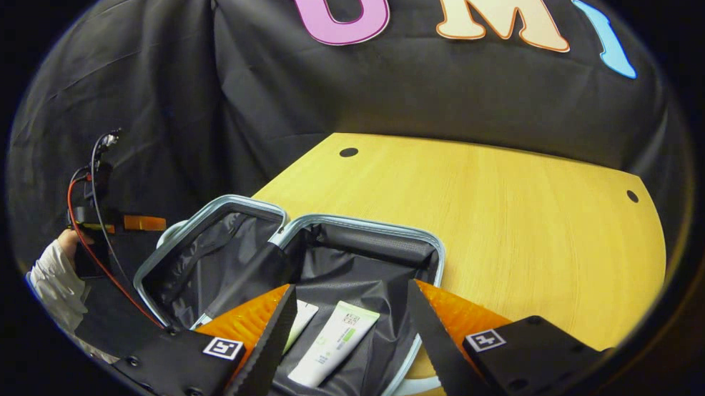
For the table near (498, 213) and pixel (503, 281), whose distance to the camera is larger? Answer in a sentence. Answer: I think the table near (498, 213).
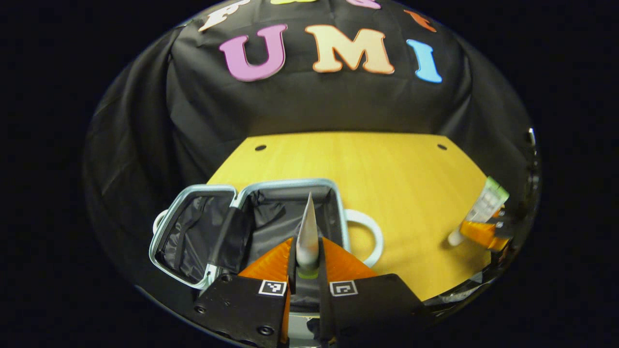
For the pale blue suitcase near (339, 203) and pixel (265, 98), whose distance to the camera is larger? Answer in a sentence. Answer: I think pixel (265, 98).
